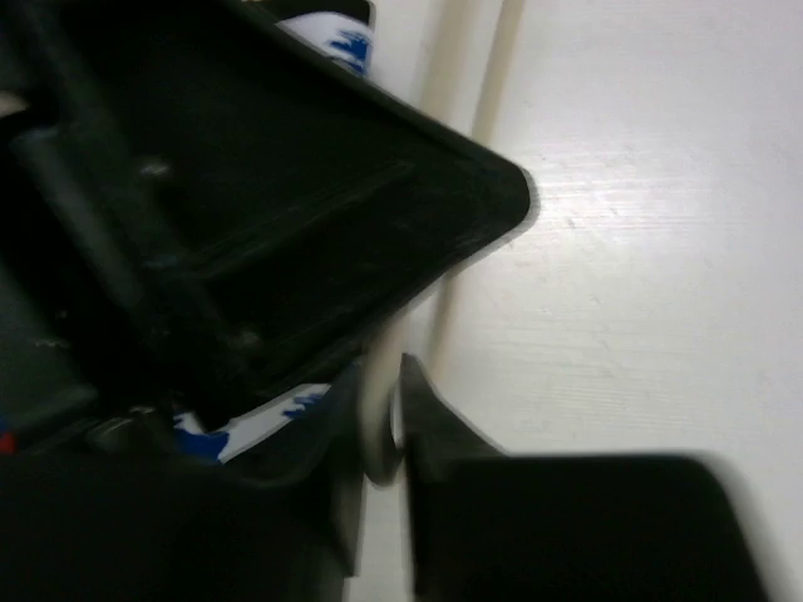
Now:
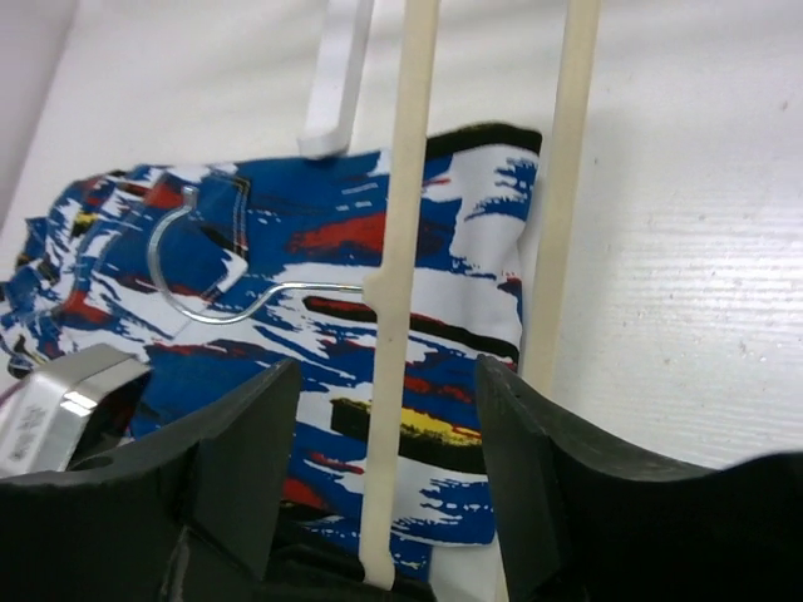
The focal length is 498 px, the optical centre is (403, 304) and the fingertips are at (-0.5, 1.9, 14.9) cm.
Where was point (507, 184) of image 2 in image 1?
[344, 60]
